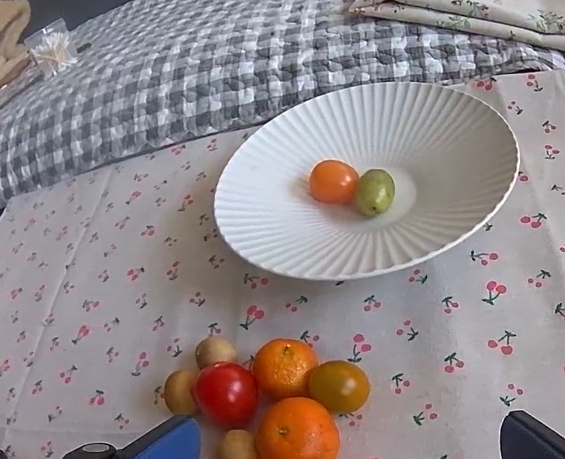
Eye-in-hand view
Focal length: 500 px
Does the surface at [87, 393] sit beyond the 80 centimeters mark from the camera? no
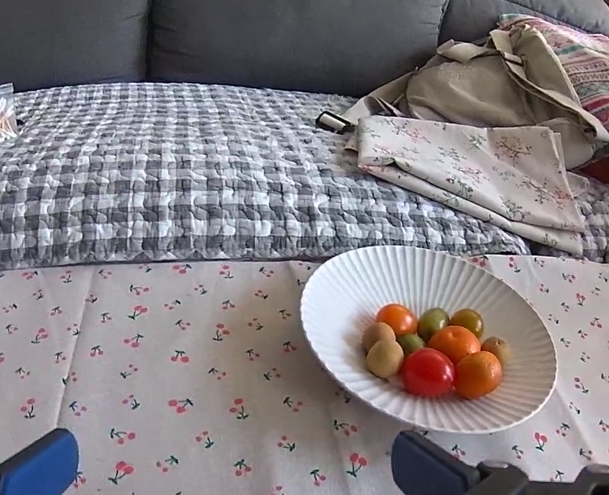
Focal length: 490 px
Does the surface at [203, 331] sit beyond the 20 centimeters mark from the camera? yes
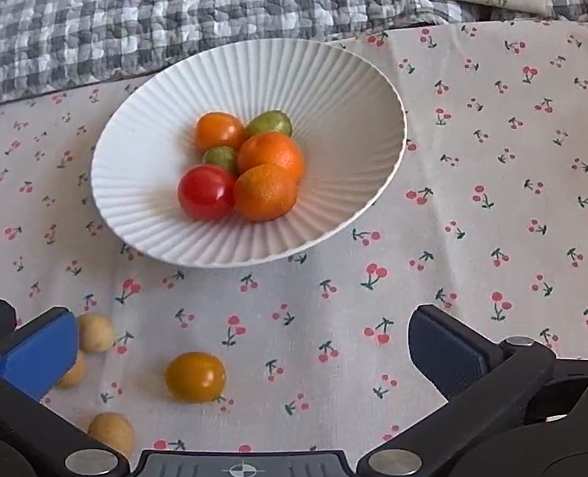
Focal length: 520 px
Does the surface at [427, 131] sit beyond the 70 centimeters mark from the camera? no
